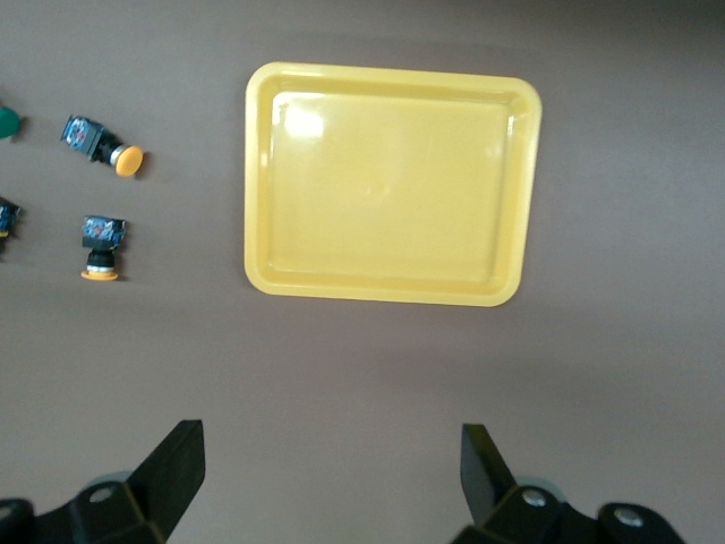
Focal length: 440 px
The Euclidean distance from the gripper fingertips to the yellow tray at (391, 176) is 41.2 centimetres.
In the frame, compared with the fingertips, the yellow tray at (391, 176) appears higher.
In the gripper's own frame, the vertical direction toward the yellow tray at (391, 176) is up.
